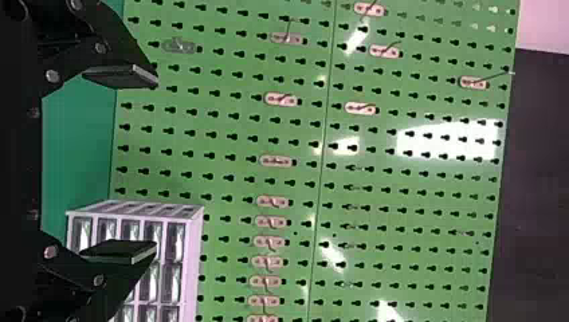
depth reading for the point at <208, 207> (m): 0.69
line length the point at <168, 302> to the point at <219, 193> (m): 0.25
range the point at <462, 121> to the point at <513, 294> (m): 0.55
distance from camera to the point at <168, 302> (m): 0.54
